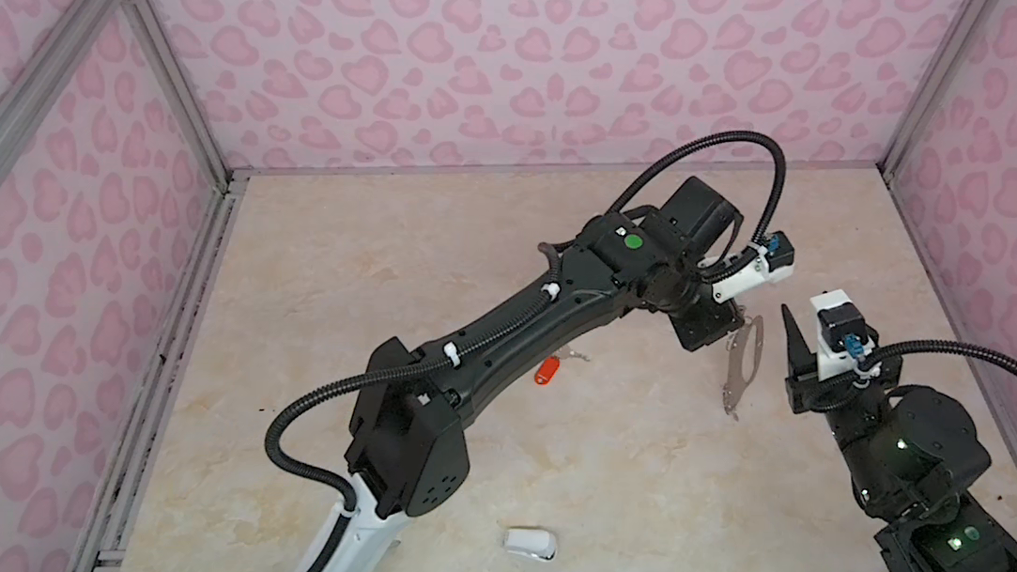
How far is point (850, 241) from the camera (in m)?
1.128
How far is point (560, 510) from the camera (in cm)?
86.7
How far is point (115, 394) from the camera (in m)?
0.979
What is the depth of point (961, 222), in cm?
109.3
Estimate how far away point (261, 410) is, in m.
0.948
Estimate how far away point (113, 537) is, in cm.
86.9
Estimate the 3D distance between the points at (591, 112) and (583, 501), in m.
0.610
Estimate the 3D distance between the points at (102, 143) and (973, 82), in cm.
125.2
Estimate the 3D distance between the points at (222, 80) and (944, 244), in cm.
118.8
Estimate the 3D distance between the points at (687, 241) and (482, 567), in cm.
46.8
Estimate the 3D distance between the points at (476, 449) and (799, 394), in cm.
42.8
